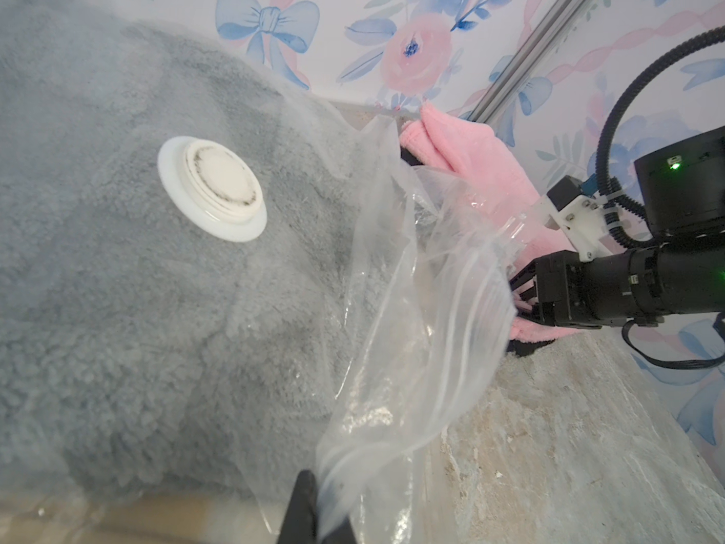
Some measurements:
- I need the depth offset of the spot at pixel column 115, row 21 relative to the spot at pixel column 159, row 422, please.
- 0.092 m.
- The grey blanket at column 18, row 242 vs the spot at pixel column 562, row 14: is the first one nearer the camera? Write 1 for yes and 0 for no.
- 1
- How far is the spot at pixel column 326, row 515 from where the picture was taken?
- 0.073 m.
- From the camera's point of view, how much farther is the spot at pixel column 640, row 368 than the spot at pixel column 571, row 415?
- 0.174 m.
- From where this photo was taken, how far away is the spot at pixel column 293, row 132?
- 0.213 m.
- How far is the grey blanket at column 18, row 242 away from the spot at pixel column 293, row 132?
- 0.150 m.
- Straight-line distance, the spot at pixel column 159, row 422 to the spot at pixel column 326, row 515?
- 0.064 m.
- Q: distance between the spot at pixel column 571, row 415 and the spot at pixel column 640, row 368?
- 0.265 m.
